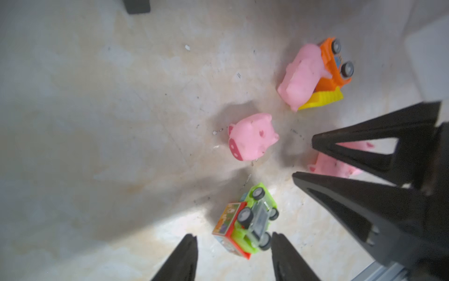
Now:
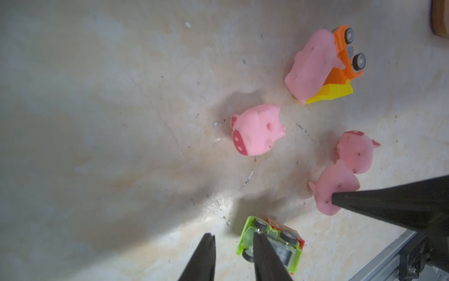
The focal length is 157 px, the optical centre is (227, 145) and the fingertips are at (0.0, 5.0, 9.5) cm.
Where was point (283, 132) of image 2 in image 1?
[275, 138]
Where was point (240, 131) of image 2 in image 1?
[235, 139]
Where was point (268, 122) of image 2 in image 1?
[261, 130]
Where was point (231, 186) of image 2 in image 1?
[230, 188]
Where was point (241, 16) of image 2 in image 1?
[235, 35]
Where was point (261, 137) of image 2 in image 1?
[255, 144]
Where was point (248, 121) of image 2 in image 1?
[242, 130]
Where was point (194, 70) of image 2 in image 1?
[193, 86]
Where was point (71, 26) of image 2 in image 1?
[89, 57]
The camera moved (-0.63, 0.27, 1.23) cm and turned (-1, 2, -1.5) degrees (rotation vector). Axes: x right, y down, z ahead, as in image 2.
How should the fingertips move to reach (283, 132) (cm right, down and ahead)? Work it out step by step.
In image 1: (275, 138)
Lens distortion: small
With the camera's turn undone = (275, 138) rotated by (1, -2, 1.5) degrees = (269, 137)
Shift in x = 269 − 283 = -14 px
Pixels from centre = 269 − 227 = 42 px
Depth = (focal length × move right − pixels from centre × move ahead) / shift = (157 × (-0.63) − 42 × 1.23) / (-14) = (-98.91 − 51.66) / (-14) = -150.57 / (-14) = 10.8 cm
Right of the camera = (x − centre x) × depth / focal length = (283 − 227) × 10.8 / 157 = 3.9 cm
Down from the camera = (y − centre y) × depth / focal length = (132 − 145) × 10.8 / 157 = -0.9 cm
Offset = (right, down, depth) − fingertips = (3.9, -0.9, 10.8) − (0.0, 5.0, 9.5) = (3.9, -5.9, 1.3) cm
Between the fingers? no
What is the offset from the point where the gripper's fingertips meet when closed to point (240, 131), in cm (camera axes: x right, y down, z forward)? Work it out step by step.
In image 1: (235, 139)
Lens distortion: small
With the camera's turn undone = (235, 139) rotated by (1, -2, 1.5) degrees = (230, 136)
Shift in x = 230 − 240 = -10 px
Pixels from centre = 230 − 227 = 3 px
Depth = (focal length × move right − pixels from centre × move ahead) / shift = (157 × (-0.63) − 3 × 1.23) / (-10) = (-98.91 − 3.69) / (-10) = -102.6 / (-10) = 10.3 cm
Right of the camera = (x − centre x) × depth / focal length = (240 − 227) × 10.3 / 157 = 0.9 cm
Down from the camera = (y − centre y) × depth / focal length = (131 − 145) × 10.3 / 157 = -0.9 cm
Offset = (right, down, depth) − fingertips = (0.9, -0.9, 10.3) − (0.0, 5.0, 9.5) = (0.9, -5.9, 0.8) cm
Between the fingers? no
